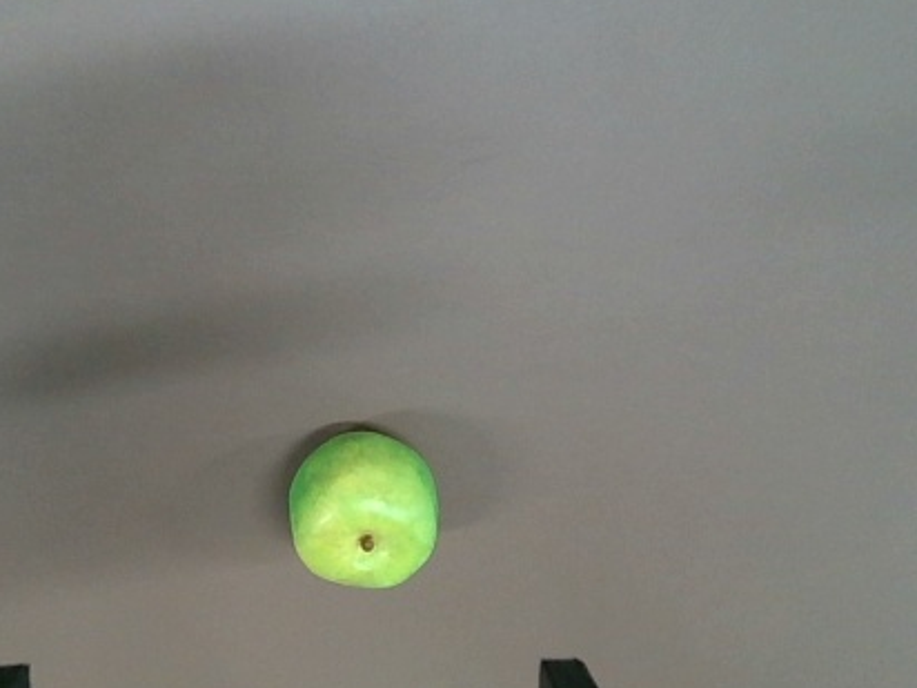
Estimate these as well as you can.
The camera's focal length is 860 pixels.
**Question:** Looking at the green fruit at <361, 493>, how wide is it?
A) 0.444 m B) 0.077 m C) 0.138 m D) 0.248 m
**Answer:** B)

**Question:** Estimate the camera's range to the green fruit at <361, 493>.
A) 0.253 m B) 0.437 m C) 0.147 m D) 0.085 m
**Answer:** B)

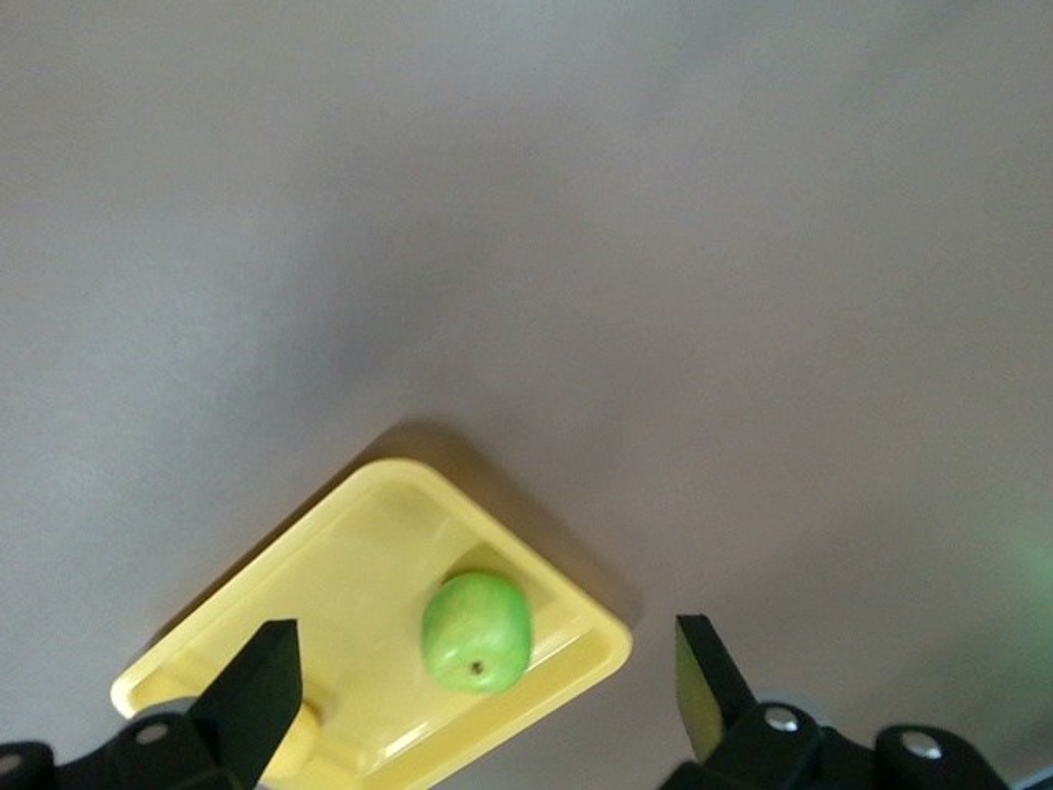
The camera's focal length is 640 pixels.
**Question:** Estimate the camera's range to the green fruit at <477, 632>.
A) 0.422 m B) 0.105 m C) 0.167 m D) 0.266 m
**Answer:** A)

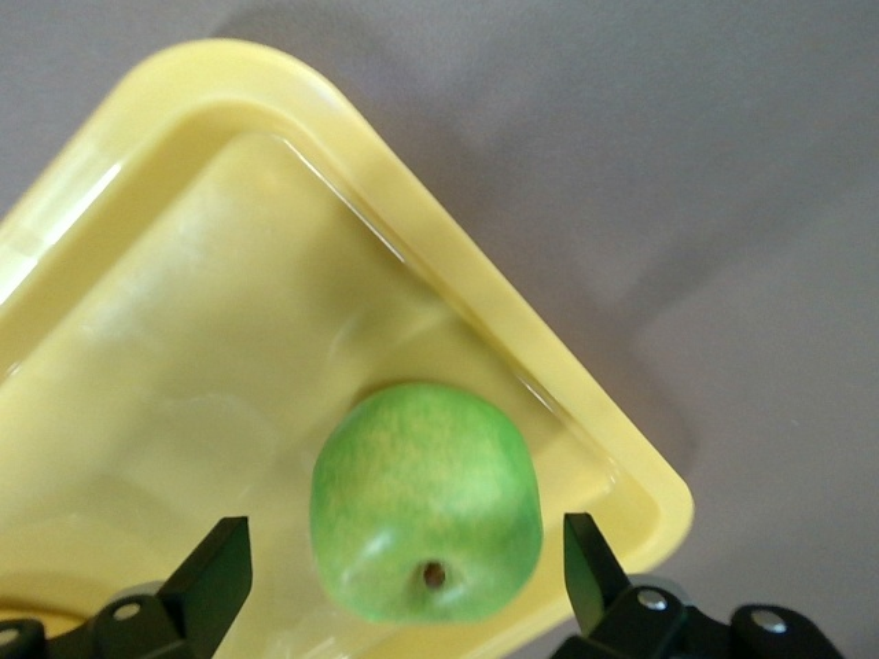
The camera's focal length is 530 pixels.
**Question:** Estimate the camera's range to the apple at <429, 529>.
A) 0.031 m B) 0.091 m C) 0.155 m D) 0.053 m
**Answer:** C)

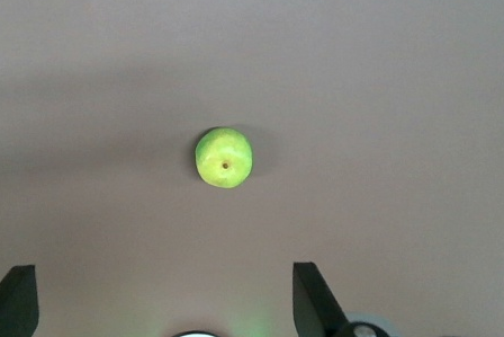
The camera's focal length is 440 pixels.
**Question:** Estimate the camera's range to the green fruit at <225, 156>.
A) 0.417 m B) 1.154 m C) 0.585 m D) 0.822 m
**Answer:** C)

